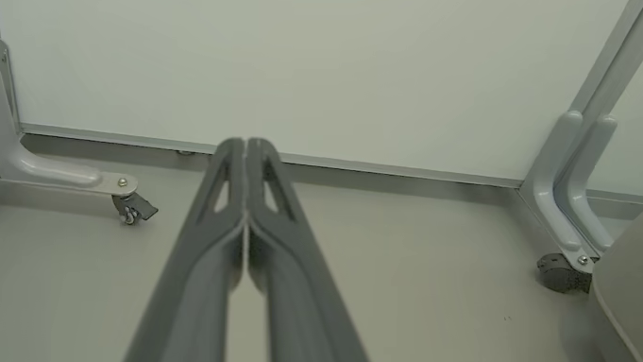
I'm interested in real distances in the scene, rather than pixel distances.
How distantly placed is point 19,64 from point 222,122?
34.4cm

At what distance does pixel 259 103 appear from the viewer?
29.94 inches

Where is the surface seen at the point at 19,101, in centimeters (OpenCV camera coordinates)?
(-50.1, -12.8, 68.8)

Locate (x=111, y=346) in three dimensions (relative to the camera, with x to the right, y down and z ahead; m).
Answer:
(-0.261, 0.210, 0.566)

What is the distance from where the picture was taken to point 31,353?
0.53 m

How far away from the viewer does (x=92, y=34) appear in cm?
64.0

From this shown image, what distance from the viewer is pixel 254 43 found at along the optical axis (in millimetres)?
694

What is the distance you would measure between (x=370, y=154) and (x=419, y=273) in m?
0.21

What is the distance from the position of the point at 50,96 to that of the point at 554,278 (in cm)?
88.0

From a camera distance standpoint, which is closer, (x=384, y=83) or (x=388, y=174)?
(x=384, y=83)

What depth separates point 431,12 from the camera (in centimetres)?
70.8

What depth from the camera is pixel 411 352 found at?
683 mm

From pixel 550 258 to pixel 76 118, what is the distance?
828 mm

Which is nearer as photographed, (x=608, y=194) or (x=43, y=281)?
(x=43, y=281)

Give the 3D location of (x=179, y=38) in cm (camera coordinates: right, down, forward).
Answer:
(-21.3, -21.7, 66.8)

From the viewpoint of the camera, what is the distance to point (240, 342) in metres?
0.61

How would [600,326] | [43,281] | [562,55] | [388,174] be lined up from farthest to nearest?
[388,174], [562,55], [600,326], [43,281]

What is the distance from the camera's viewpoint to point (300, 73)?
73.6 centimetres

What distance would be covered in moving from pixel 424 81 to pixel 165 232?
0.48 m

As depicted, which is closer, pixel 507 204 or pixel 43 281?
pixel 43 281

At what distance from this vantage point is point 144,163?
83.6 centimetres

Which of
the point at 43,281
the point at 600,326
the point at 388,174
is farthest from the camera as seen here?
the point at 388,174

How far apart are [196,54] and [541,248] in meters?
0.68
